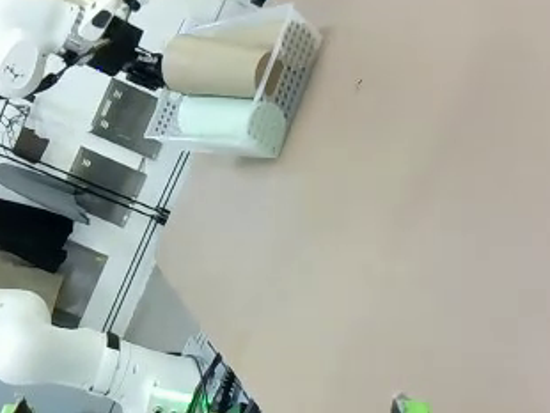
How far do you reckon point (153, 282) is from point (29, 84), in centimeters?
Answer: Around 350.9 cm.
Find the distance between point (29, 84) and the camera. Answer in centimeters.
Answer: It's about 91.4 cm away.
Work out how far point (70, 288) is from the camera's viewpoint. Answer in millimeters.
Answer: Approximately 4250 mm.
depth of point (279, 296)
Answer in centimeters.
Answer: Roughly 69.8 cm.
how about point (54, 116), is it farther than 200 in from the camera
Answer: Nope.
